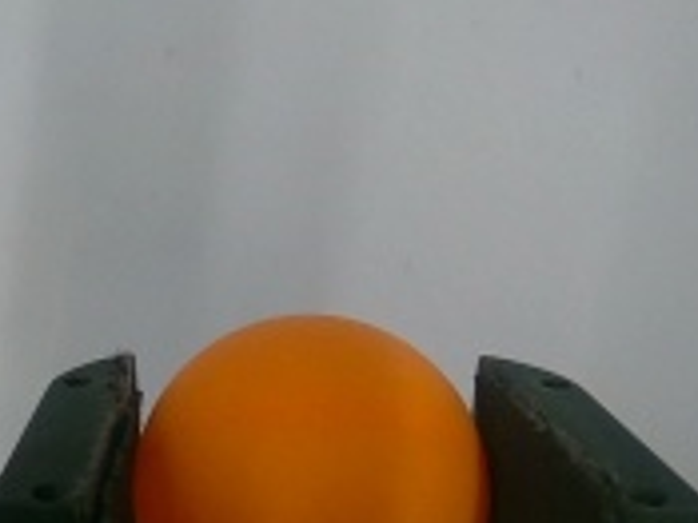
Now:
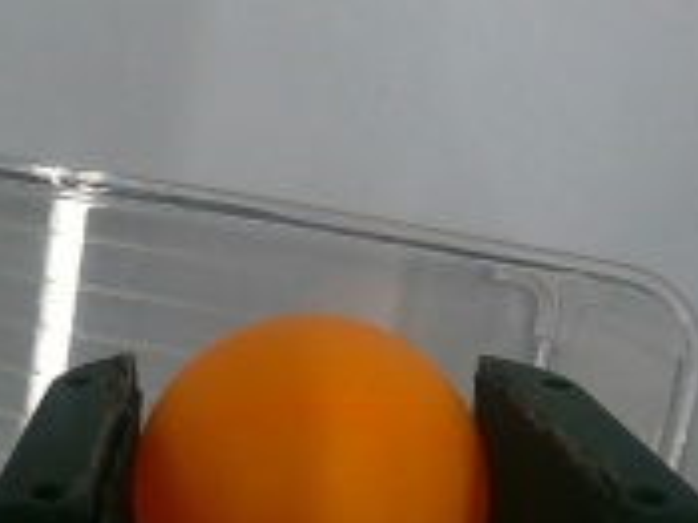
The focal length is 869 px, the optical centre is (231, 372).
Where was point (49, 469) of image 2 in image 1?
on the gripper
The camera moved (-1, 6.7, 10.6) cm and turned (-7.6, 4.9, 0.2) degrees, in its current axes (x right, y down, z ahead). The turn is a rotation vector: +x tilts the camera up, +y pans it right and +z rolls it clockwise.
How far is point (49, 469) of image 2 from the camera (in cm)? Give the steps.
Same point in image 1: it moves with the camera, so can't triangulate
Estimated depth ≈ 7.1 cm
